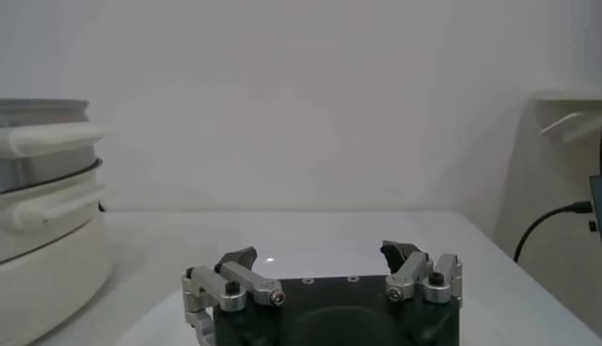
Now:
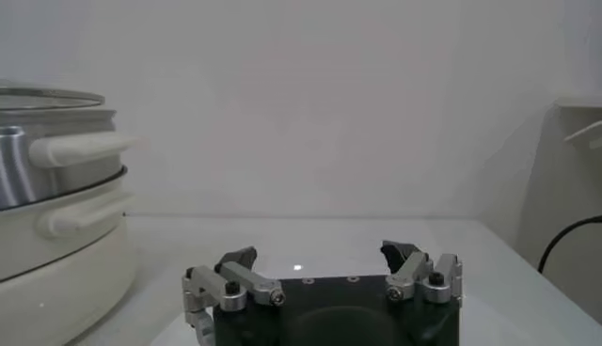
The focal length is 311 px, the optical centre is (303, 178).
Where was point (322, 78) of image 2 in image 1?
[303, 70]
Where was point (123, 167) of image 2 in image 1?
[98, 160]
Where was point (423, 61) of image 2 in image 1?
[404, 54]
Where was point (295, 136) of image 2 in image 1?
[277, 129]
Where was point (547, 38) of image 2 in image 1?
[524, 32]
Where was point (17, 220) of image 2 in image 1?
out of view
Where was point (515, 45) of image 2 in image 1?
[494, 39]
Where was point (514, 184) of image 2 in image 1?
[492, 176]
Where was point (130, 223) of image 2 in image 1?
[107, 218]
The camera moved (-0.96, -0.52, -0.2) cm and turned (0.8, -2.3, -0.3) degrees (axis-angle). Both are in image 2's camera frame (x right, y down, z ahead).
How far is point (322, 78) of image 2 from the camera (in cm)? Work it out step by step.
Match in image 1: (303, 70)
Lens distortion: small
Corrected for the turn = (303, 70) rotated by (-0.8, 2.3, 0.3) degrees = (316, 75)
Parallax in x = 316 − 322 = -6 px, too small to triangulate
Depth by eye ≈ 54.8 cm
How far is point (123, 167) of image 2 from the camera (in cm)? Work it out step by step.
Match in image 1: (98, 160)
Lens distortion: small
Corrected for the turn = (98, 160) rotated by (-0.8, 2.3, 0.3) degrees = (116, 164)
Parallax in x = 116 − 123 = -7 px, too small to triangulate
Depth by eye ≈ 37.7 cm
